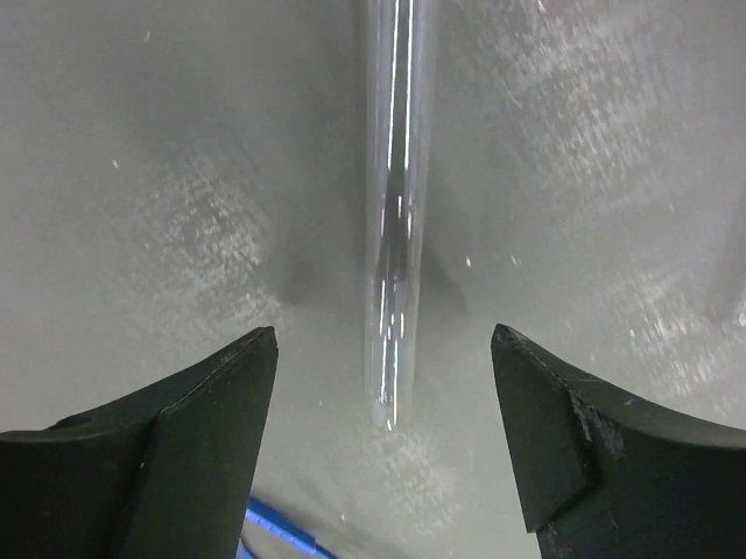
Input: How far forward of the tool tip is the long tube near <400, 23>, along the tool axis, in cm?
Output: Approx. 5.3cm.
